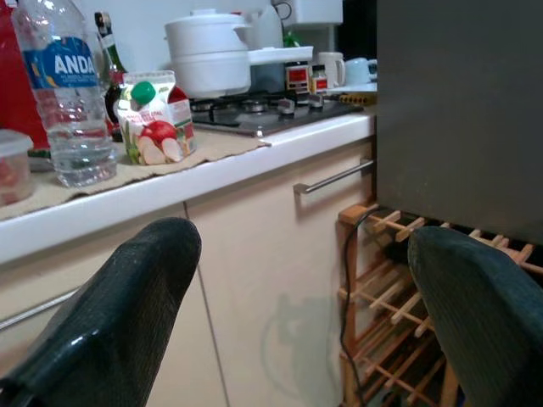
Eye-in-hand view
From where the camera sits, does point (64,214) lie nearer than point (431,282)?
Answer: Nope
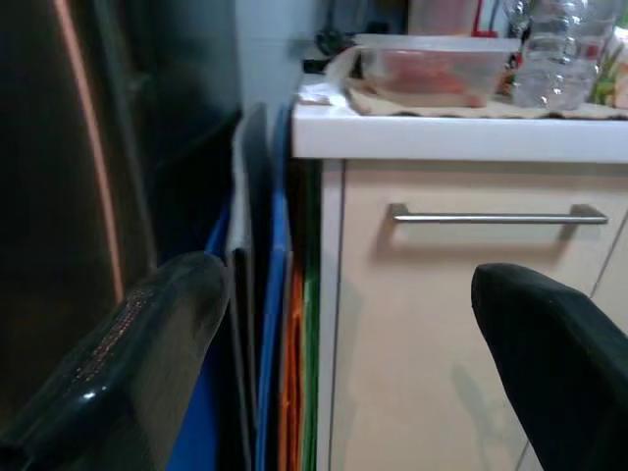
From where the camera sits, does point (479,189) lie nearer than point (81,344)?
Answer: Nope
